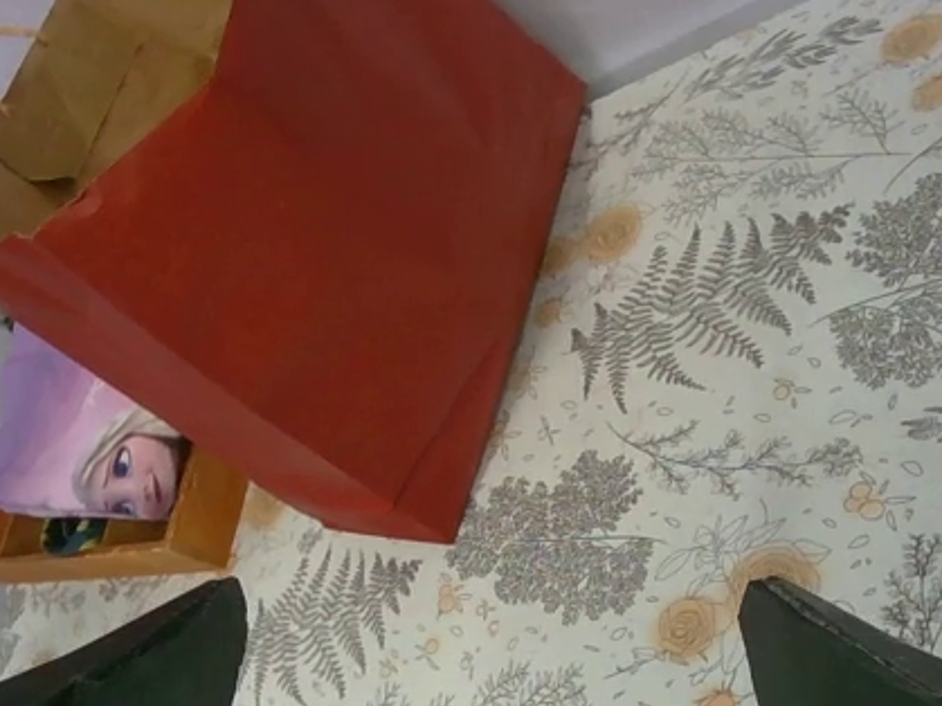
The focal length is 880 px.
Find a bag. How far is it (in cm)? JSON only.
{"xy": [261, 196], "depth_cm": 35.9}
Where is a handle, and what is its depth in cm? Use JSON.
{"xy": [3, 32], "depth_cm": 53.3}
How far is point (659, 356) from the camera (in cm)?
45.1
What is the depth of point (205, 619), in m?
0.13
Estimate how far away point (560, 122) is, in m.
0.53
